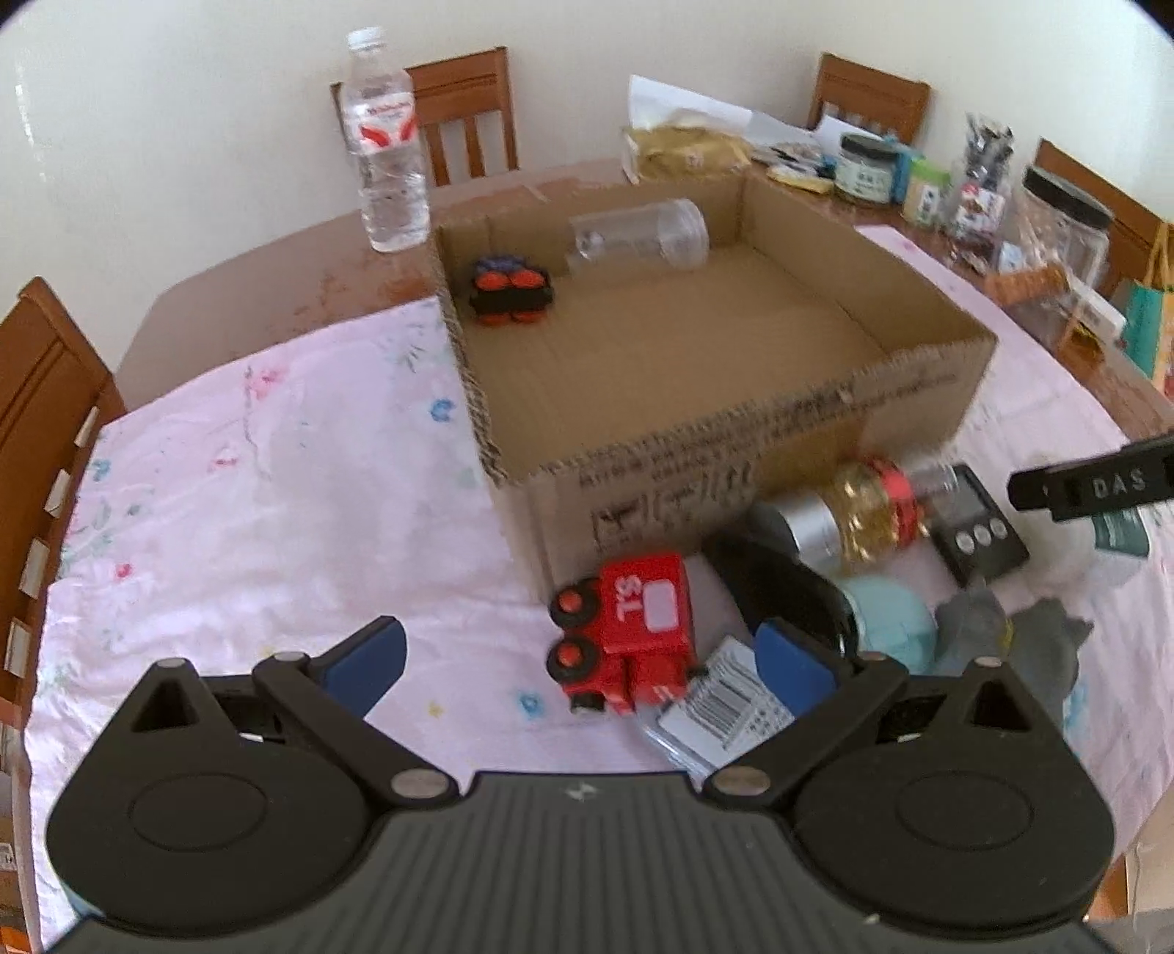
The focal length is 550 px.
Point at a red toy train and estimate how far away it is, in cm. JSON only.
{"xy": [625, 647], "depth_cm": 17.4}
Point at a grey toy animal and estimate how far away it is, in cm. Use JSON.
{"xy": [980, 630], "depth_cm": 15.6}
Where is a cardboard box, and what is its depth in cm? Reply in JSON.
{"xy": [633, 419], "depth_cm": 26.7}
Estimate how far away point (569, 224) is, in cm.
34.5
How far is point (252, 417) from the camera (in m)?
0.306
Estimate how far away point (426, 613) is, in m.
0.218
